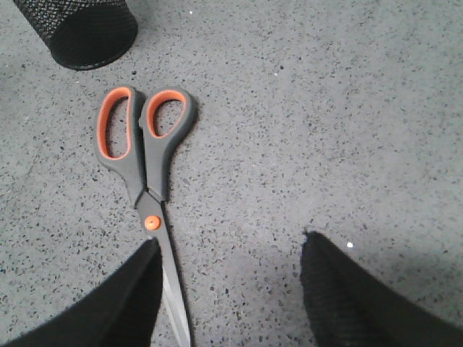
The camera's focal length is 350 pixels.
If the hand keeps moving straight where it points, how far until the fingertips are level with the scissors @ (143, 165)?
roughly 141 mm

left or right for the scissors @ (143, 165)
left

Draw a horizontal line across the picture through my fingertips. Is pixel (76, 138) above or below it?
above

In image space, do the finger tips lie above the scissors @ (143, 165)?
no

